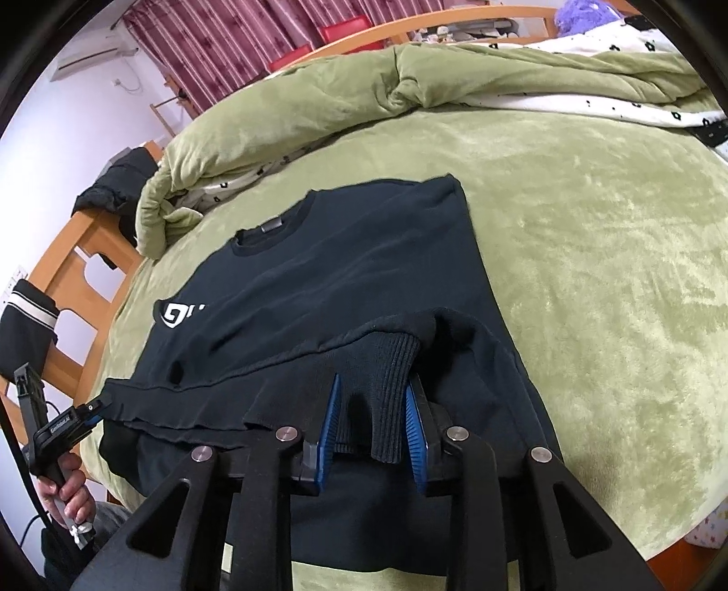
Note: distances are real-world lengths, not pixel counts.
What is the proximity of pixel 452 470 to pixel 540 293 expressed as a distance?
16.7 cm

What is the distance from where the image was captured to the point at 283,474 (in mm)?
64

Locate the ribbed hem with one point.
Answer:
[387, 364]

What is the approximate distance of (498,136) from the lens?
0.337 meters

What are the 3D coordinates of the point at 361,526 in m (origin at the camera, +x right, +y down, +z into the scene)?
(-0.005, 0.131, 0.133)

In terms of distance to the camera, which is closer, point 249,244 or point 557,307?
point 557,307

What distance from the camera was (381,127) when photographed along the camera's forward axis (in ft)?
1.658

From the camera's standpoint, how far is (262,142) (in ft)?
1.737

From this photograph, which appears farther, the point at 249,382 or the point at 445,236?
the point at 445,236

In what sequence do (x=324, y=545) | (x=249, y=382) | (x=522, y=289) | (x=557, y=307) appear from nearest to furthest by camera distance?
(x=324, y=545) → (x=557, y=307) → (x=522, y=289) → (x=249, y=382)

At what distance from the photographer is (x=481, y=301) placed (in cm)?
18.9

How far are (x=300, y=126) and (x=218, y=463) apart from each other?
0.650 m

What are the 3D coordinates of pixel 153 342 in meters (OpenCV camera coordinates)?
(-0.348, 0.052, 0.350)

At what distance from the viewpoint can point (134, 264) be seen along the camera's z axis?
2.531 ft

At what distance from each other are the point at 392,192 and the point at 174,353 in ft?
1.076

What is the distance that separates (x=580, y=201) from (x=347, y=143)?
471 mm

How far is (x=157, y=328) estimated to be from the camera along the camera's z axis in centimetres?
37.1

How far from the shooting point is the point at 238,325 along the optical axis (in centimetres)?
26.0
